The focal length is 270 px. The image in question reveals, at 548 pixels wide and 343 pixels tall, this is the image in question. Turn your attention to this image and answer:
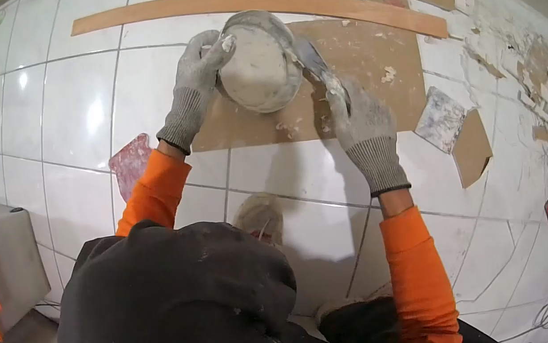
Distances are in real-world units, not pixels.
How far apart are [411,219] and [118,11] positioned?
2.433 feet

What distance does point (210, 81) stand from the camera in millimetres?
346

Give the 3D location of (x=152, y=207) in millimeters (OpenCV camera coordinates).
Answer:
(-160, 47, 333)

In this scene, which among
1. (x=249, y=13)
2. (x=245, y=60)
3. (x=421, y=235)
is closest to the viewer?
(x=421, y=235)

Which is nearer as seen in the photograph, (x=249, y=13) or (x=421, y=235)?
(x=421, y=235)

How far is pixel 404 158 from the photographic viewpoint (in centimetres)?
51.8

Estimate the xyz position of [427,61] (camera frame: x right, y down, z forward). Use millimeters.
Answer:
(322, -229, 475)

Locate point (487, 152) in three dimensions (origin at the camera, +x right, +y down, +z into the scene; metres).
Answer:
(0.489, -0.046, 0.483)

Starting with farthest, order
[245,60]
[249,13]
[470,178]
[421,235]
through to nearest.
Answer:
[470,178] > [245,60] > [249,13] > [421,235]

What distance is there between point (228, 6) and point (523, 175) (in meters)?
0.83

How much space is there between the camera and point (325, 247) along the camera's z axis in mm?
562

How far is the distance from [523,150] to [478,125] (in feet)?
0.64

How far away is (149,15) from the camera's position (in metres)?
0.50

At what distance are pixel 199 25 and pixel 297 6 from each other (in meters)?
0.21

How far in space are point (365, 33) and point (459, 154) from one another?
1.067 feet

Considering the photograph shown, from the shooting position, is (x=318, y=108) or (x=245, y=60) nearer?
(x=245, y=60)

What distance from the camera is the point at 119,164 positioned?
568 millimetres

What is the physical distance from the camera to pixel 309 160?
1.776ft

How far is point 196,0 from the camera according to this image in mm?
489

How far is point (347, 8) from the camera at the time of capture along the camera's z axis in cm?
46.8

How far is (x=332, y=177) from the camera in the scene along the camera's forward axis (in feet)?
1.78

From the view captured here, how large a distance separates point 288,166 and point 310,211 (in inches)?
4.04

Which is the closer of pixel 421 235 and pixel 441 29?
pixel 421 235
